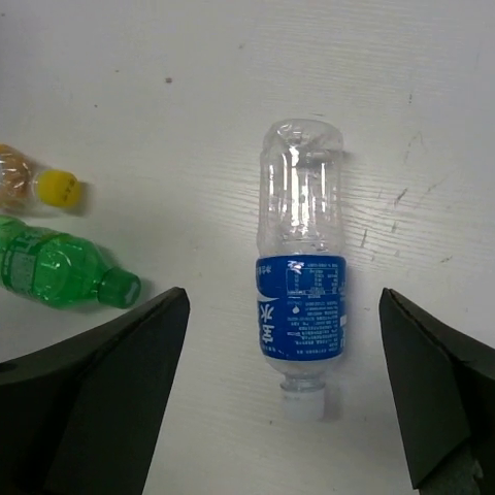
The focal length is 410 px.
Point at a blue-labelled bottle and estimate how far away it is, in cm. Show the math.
Pixel: (300, 299)
Opposite edges: (301, 119), (301, 417)
Span in the image = 417 − 119 = 298 px
Actual span ≈ 20.8 cm
Depth = focal length × actual span ÷ span in the image = 410 × 20.8 ÷ 298 = 28.6 cm
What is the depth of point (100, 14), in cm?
38.8
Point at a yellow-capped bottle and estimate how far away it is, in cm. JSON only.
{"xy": [22, 178], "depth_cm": 34.5}
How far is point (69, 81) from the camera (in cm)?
38.8
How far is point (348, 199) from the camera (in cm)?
32.6
